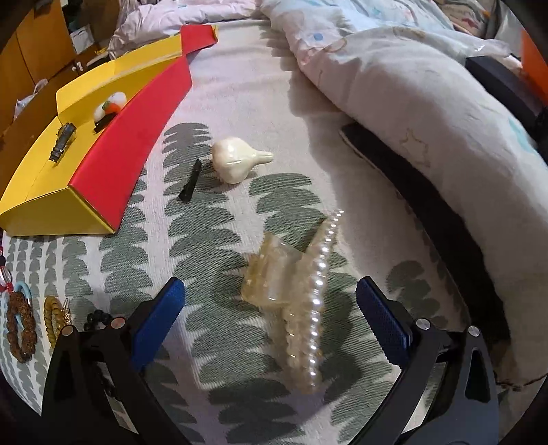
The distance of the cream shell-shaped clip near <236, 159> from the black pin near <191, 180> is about 1.7 inches.
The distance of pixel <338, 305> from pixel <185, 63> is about 12.9 inches.
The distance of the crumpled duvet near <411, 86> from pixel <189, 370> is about 9.3 inches.
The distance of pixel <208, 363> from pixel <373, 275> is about 4.6 inches.
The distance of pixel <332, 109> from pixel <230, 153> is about 6.0 inches.
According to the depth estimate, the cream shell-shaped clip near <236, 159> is 5.2 inches from the camera.
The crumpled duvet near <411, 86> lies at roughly 4.1 inches from the camera.
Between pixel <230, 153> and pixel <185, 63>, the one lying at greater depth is pixel <185, 63>.
